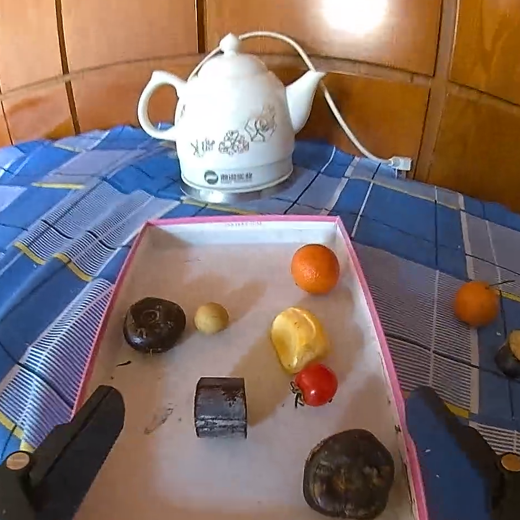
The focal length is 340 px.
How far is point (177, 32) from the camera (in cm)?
46.0
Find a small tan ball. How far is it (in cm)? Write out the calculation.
Pixel: (210, 318)
Edge pixels: (194, 324), (227, 313)
Size in pixels = √((227 − 194)² + (324 − 313)²) = 35 px
True size ≈ 2.4 cm
Distance from the camera = focal length × true size ÷ size in pixels = 340 × 2.4 ÷ 35 = 23.3 cm
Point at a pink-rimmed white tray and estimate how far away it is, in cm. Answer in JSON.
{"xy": [352, 331], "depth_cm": 24.8}
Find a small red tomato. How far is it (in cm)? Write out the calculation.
Pixel: (315, 384)
Edge pixels: (301, 393), (335, 375)
Size in pixels = √((335 − 301)² + (393 − 375)²) = 38 px
True size ≈ 2.3 cm
Distance from the camera = focal length × true size ÷ size in pixels = 340 × 2.3 ÷ 38 = 20.6 cm
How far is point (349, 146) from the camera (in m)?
0.504
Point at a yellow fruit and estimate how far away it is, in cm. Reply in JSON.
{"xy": [299, 337], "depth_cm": 21.6}
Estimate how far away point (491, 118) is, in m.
0.374
